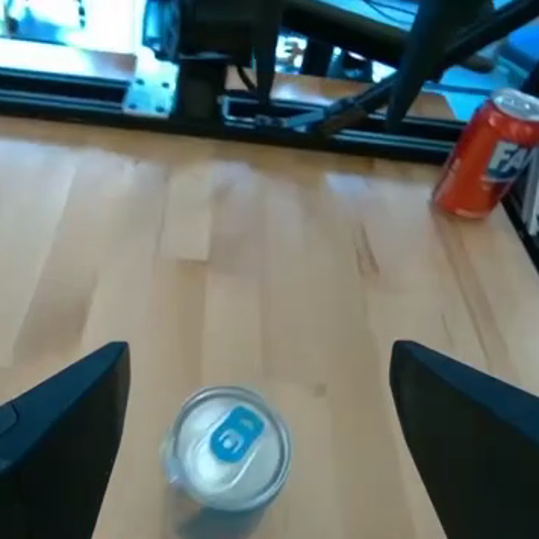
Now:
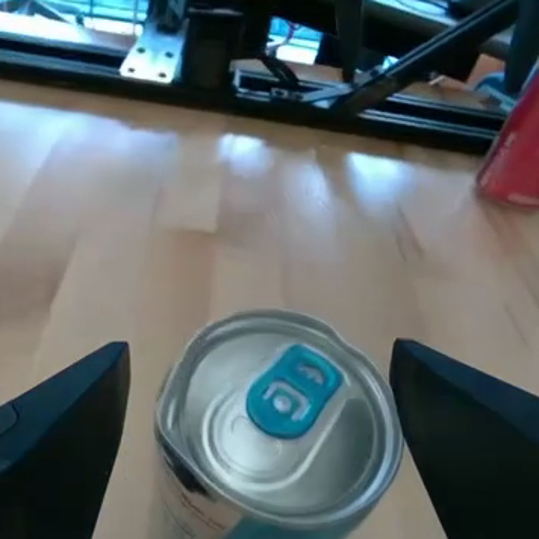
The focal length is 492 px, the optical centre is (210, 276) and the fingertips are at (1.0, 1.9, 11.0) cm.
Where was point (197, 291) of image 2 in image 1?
[193, 315]
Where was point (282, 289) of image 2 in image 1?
[261, 310]
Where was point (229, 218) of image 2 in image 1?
[218, 246]
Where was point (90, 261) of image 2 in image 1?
[109, 293]
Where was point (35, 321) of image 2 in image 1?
[72, 349]
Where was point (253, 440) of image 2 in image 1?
[213, 464]
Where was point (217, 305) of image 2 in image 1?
[208, 326]
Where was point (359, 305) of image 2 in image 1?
[322, 319]
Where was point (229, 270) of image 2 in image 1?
[219, 295]
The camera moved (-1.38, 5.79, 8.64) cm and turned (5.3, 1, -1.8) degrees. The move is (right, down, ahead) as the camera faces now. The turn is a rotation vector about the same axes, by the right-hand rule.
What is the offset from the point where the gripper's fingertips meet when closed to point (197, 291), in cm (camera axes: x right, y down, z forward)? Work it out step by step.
Match in image 1: (193, 315)
Lens distortion: small
With the camera's turn undone = (193, 315) rotated by (-5.3, -1, 1.8) degrees = (182, 361)
Shift in y = 361 − 291 = 70 px
Pixels from centre = 361 − 276 = 85 px
Depth = (focal length × move down − pixels from centre × move ahead) / shift = (492 × 5.79 − 85 × 8.64) / 70 = (2848.68 − 734.4) / 70 = 2114.28 / 70 = 30.2 cm
Right of the camera = (x − centre x) × depth / focal length = (197 − 210) × 30.2 / 492 = -0.8 cm
Down from the camera = (y − centre y) × depth / focal length = (291 − 276) × 30.2 / 492 = 0.9 cm
Offset = (right, down, depth) − fingertips = (-0.8, 0.9, 30.2) − (1.0, 1.9, 11.0) = (-1.8, -1.0, 19.2) cm
Between the fingers? no
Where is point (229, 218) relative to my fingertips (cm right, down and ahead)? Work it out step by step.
Match in image 1: (218, 246)
Lens distortion: small
With the camera's turn undone = (218, 246) rotated by (-5.3, -1, 1.8) degrees = (210, 292)
Shift in y = 292 − 218 = 74 px
Pixels from centre = 292 − 276 = 16 px
Depth = (focal length × move down − pixels from centre × move ahead) / shift = (492 × 5.79 − 16 × 8.64) / 74 = (2848.68 − 138.24) / 74 = 2710.44 / 74 = 36.6 cm
Right of the camera = (x − centre x) × depth / focal length = (229 − 210) × 36.6 / 492 = 1.4 cm
Down from the camera = (y − centre y) × depth / focal length = (218 − 276) × 36.6 / 492 = -4.3 cm
Offset = (right, down, depth) − fingertips = (1.4, -4.3, 36.6) − (1.0, 1.9, 11.0) = (0.4, -6.2, 25.6) cm
Between the fingers? no
